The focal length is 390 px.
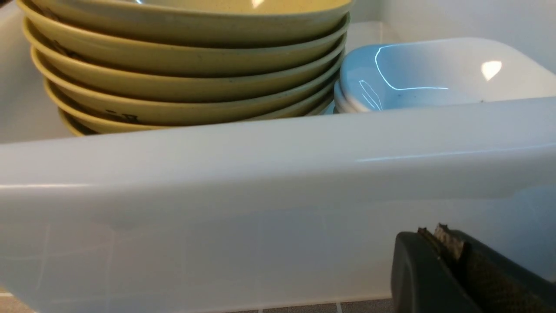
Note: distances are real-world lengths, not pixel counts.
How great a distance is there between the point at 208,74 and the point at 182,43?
0.066 ft

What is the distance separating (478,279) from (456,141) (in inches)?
2.06

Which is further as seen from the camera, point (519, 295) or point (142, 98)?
point (142, 98)

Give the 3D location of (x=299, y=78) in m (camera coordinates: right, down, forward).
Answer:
(0.011, -0.049, 0.231)

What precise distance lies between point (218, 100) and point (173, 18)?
0.049 metres

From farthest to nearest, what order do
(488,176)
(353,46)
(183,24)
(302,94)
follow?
(353,46)
(302,94)
(183,24)
(488,176)

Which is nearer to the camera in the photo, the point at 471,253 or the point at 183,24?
the point at 471,253

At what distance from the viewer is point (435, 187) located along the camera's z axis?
134 mm

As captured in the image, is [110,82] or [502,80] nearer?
[110,82]

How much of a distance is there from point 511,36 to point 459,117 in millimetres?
231

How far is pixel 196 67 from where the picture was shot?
20.3 centimetres

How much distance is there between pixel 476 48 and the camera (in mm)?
271

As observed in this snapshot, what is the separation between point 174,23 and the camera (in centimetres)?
18.8

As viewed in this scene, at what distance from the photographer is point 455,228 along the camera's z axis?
15.5 centimetres

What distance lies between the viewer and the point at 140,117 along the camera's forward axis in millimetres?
220

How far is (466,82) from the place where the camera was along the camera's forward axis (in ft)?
0.870

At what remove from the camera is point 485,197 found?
14.1cm

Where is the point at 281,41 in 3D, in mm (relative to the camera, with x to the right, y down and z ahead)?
(1, -64, 212)

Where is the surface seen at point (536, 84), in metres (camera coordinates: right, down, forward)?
(0.155, -0.046, 0.238)

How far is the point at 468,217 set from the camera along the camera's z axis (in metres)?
0.150

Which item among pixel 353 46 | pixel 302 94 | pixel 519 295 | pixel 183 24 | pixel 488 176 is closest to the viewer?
pixel 519 295

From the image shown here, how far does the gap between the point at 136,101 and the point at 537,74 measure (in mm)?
238

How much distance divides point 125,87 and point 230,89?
56mm
